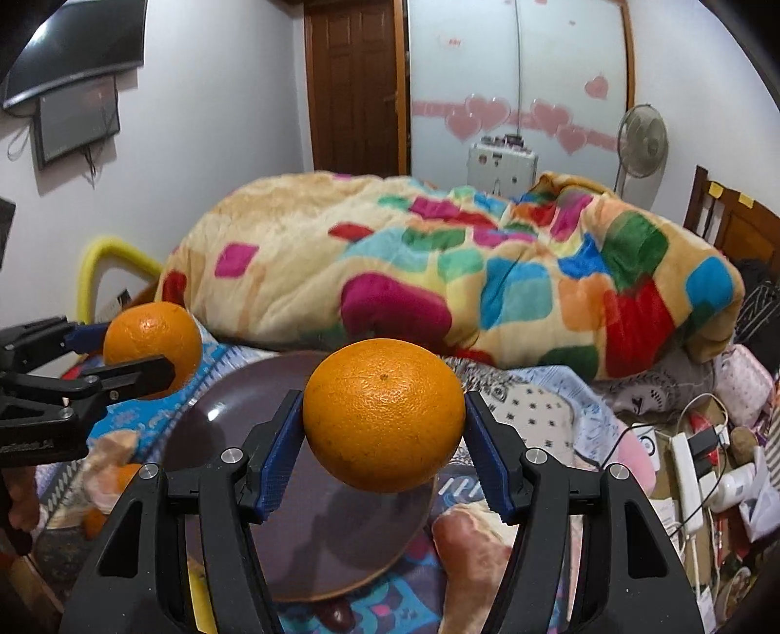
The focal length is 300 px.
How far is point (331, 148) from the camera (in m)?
2.332
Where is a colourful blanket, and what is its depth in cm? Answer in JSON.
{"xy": [575, 278], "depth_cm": 42.9}
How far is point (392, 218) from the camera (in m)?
0.688
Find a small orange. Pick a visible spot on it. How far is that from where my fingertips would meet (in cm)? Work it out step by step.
Where the fingertips would meet: at (383, 406), depth: about 12.9 cm
Small orange: at (383, 404), depth: about 9.3 cm
Forward = object depth - fingertip depth = 9.3 - 12.9 = -3.6 cm
Right of the fingertips: about 0.0 cm
Down from the fingertips: about -1.1 cm
Total distance = sqrt(forward^2 + right^2 + down^2) = sqrt((-3.6)^2 + 0.0^2 + (-1.1)^2) = 3.8 cm
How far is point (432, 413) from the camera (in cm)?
9.4
